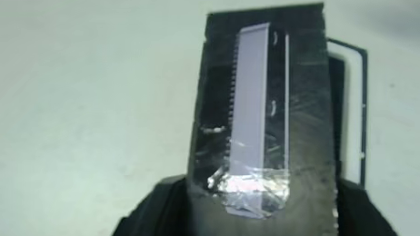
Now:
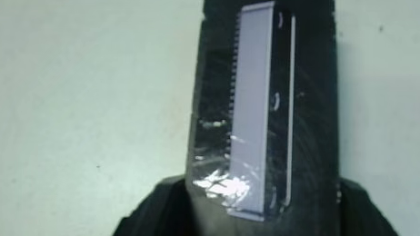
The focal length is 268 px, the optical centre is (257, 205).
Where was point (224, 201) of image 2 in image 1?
moved
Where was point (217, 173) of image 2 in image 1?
moved
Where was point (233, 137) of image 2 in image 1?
moved
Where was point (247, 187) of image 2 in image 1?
moved
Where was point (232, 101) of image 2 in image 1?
moved
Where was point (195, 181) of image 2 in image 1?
moved
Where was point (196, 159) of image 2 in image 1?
moved
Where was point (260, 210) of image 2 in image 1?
moved
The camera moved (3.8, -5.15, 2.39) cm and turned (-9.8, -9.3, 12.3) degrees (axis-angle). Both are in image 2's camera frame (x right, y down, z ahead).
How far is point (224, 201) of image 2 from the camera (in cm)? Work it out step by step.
In image 1: it moved, so can't triangulate
Depth ≈ 9.7 cm
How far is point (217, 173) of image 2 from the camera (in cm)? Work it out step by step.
In image 1: it moved, so can't triangulate
Depth ≈ 10.0 cm
